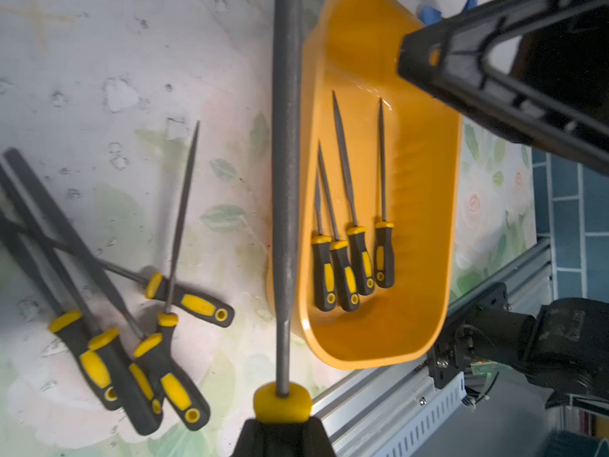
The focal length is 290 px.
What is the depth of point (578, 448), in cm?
52.9
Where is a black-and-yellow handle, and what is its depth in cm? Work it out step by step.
Location: (385, 265)
Edges: (384, 221), (384, 287)
Size in the image = 287 - 221 = 66 px
Physical size ≈ 6.1 cm
Distance = focal length · physical size / size in the image = 290 · 6.1 / 66 = 26.8 cm
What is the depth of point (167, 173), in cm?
19.3
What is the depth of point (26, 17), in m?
0.154
